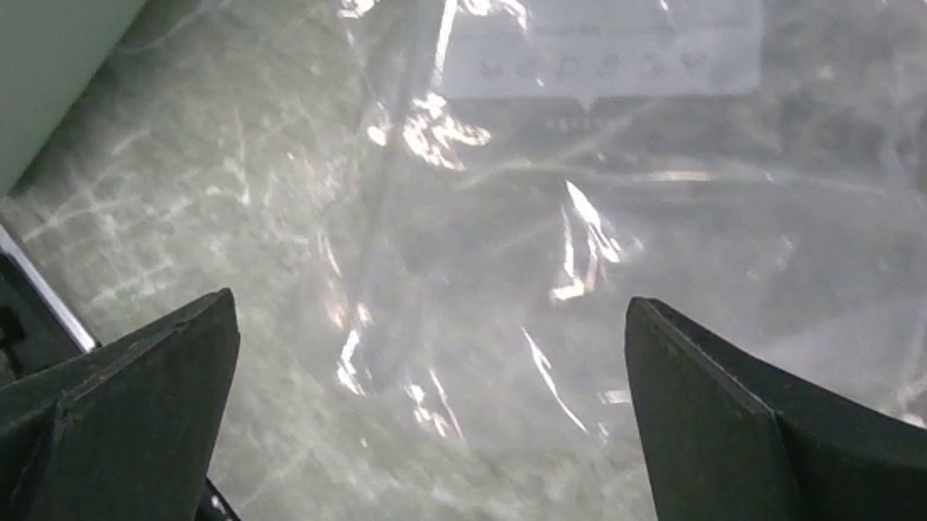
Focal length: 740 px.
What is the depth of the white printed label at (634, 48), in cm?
28.7
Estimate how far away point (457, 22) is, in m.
0.30
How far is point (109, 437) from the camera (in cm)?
9.5
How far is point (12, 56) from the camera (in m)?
0.30
